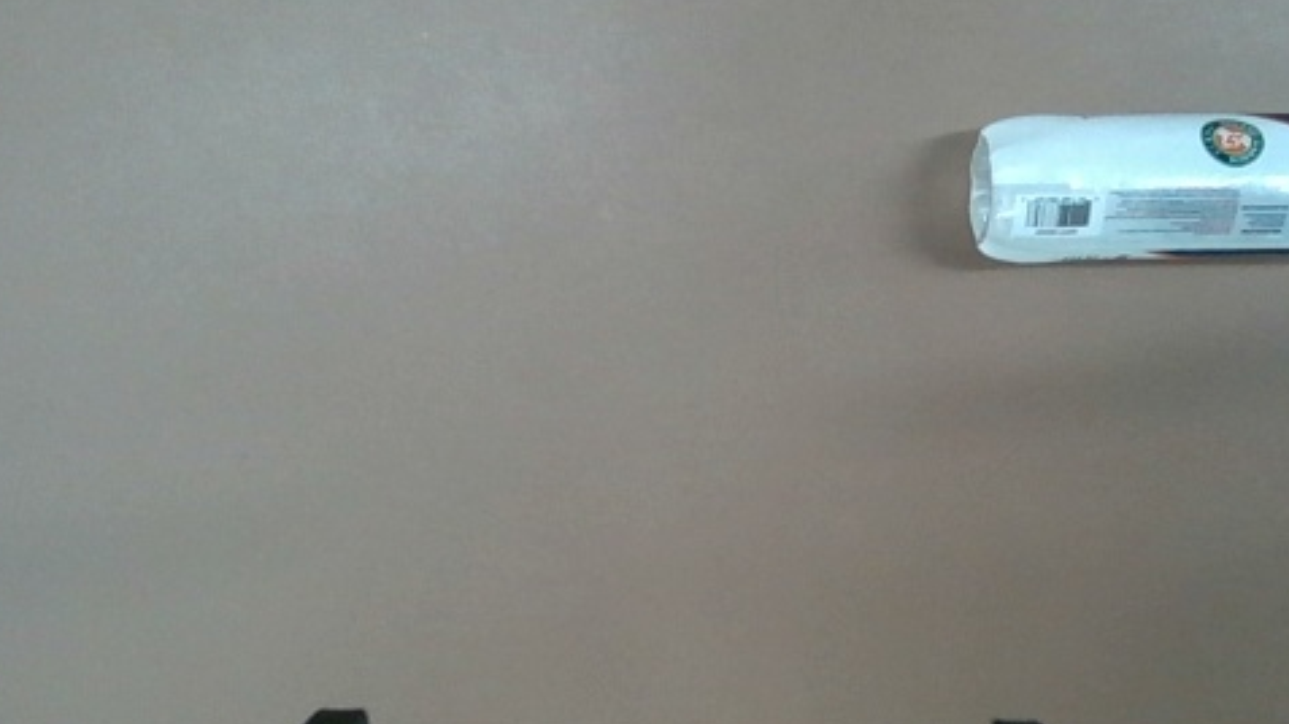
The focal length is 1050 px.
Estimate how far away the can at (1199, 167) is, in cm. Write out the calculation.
True span ~ 6.8 cm
Opposite edges: (1198, 115), (1201, 253)
Span in the image = sqrt((1201 - 1198)**2 + (253 - 115)**2) = 138 px
Distance = focal length * true span / span in the image = 1050 * 6.8 / 138 = 51.7 cm
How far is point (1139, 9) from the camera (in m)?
0.562
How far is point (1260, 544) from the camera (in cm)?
62.7
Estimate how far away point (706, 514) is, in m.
0.630
